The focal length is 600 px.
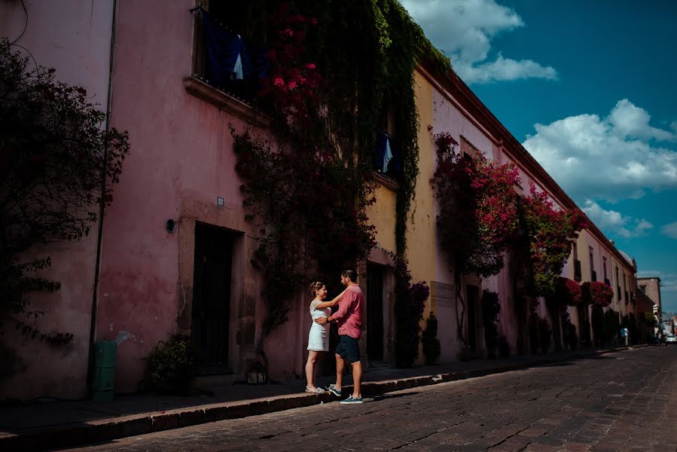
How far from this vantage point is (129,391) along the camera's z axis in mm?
7367

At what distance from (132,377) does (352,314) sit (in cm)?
295

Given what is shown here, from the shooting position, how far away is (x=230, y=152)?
934 cm

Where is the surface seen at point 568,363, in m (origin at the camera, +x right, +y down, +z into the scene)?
(6.85, 4.10, 17.89)

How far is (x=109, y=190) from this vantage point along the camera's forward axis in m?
7.22

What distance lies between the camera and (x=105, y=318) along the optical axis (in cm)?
720

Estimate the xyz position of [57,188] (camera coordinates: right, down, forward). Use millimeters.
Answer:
(-3093, -410, 6605)

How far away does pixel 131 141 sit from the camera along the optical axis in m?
7.70

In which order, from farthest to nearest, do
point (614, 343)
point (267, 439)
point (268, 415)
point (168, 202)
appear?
1. point (614, 343)
2. point (168, 202)
3. point (268, 415)
4. point (267, 439)

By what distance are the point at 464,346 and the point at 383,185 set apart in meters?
5.94

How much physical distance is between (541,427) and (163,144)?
5842mm

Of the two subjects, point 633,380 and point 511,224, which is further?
point 511,224

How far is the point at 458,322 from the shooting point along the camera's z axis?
16797 millimetres

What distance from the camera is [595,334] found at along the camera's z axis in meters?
35.9

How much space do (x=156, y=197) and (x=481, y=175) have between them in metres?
11.1

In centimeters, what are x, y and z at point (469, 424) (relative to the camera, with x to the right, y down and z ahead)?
(135, 204, 616)

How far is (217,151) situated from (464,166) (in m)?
9.37

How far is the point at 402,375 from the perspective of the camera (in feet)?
37.2

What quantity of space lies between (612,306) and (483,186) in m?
33.0

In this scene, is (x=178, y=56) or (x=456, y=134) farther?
(x=456, y=134)

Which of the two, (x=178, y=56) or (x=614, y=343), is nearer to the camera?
(x=178, y=56)

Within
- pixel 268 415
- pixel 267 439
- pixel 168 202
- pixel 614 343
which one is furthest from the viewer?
pixel 614 343

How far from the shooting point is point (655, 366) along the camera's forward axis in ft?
52.6
